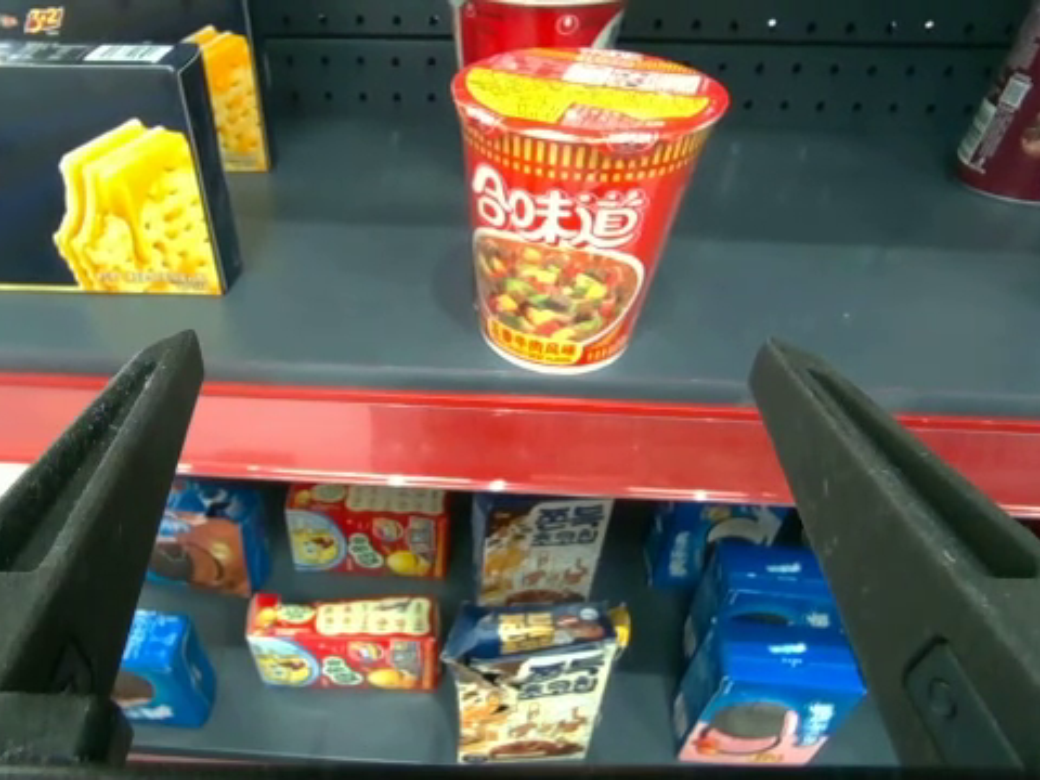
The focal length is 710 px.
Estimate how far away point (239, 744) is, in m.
0.56
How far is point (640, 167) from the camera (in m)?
0.23
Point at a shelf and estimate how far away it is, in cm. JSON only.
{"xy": [356, 304], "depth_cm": 32.3}
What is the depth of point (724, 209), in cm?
39.7
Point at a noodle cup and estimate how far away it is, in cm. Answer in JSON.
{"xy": [590, 206], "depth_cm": 23.6}
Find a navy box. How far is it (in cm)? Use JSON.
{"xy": [31, 176], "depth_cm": 29.4}
